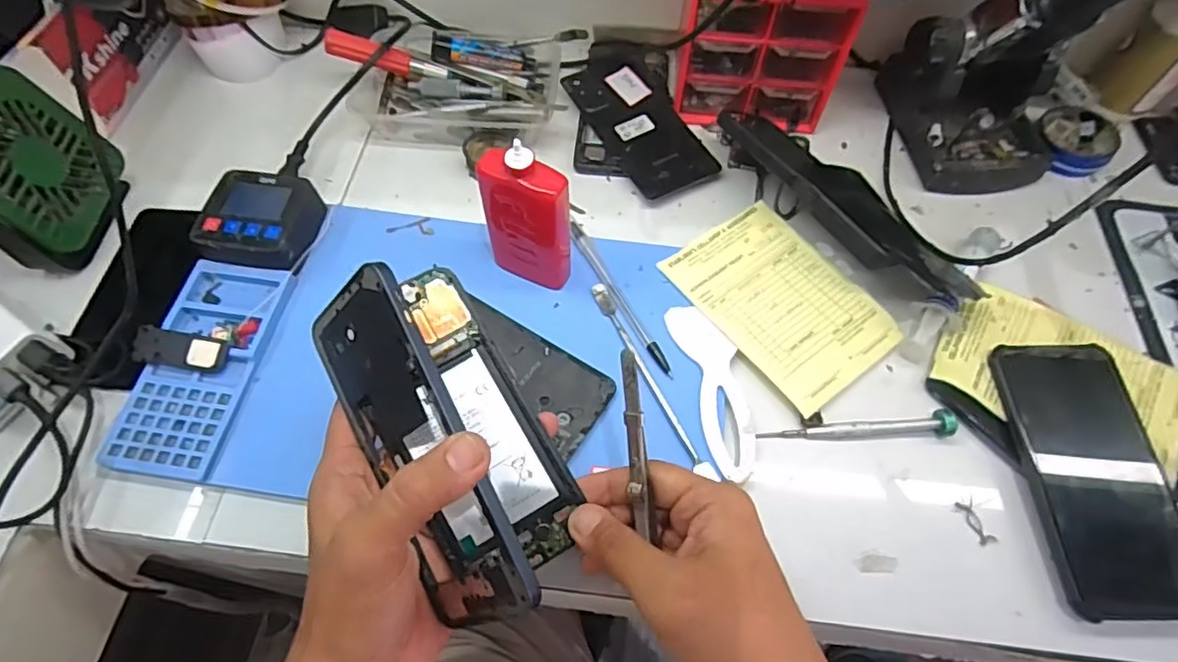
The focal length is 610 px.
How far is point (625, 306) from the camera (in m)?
0.43
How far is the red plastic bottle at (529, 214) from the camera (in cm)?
40.0
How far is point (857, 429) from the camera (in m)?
0.38
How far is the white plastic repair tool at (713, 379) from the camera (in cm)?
40.1
